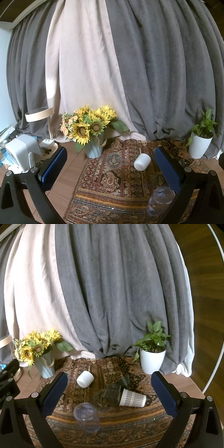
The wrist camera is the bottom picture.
Estimate the camera's range to the checked paper cup @ (x=132, y=398). [cm] Answer in a sentence.
Answer: I'd say 33.1 cm.
How far from the camera would you say the white cup @ (x=85, y=379) is in cm? Answer in a sentence.
Answer: Its depth is about 44.6 cm.
Based on this photo, what's the distance between the patterned rug @ (x=107, y=424) and the checked paper cup @ (x=132, y=398) in cm? Tell me briefly.
Answer: Looks like 13.2 cm.
Compared with the patterned rug @ (x=107, y=424), is the point at (x=191, y=287) closer to the camera?
Answer: No.
How do the point at (x=99, y=343) and the point at (x=160, y=350) compare, which is closer to the camera? Tell me briefly.
Answer: The point at (x=160, y=350), I think.
Give the depth of the point at (x=27, y=303) relative to the camera. [cm] Tell me briefly.
Answer: 46.7 cm or so.
how far between the white cup @ (x=85, y=379) and the point at (x=99, y=343)
[cm] Answer in a sentence.
Answer: That's roughly 22.5 cm.
